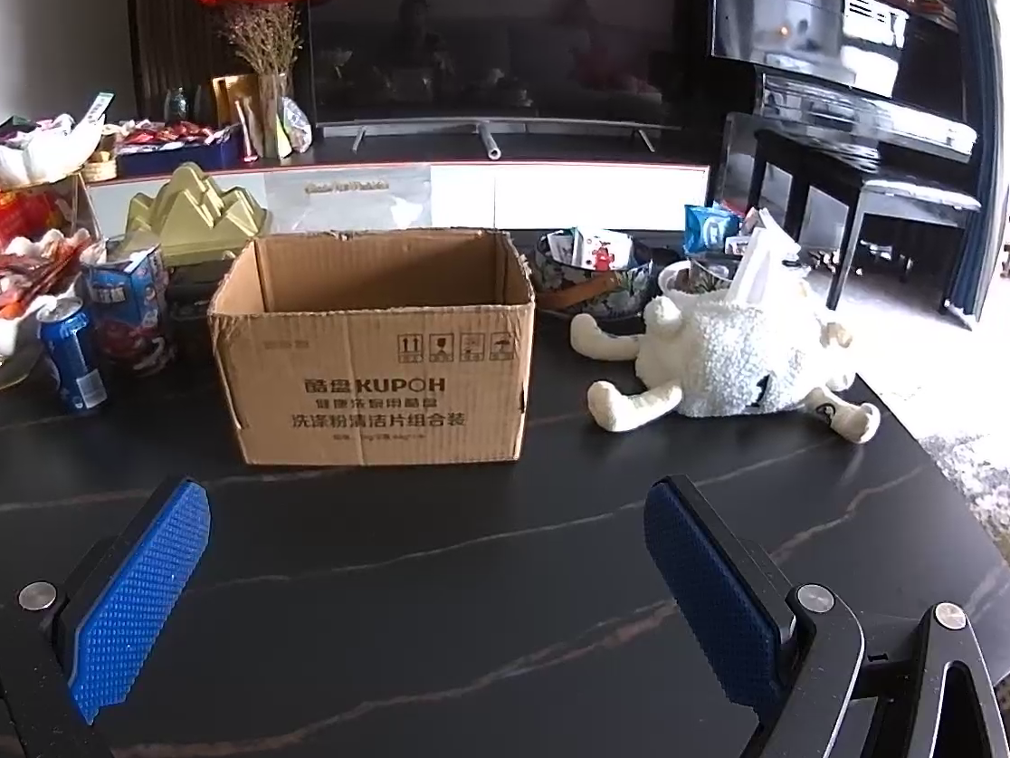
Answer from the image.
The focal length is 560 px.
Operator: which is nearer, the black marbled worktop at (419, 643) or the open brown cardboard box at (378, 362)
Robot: The black marbled worktop, by the look of it.
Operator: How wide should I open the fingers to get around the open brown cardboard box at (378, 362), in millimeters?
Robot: About 232 millimeters, judging by the image.
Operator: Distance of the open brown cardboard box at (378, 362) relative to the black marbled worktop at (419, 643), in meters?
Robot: It comes to 0.195 meters.
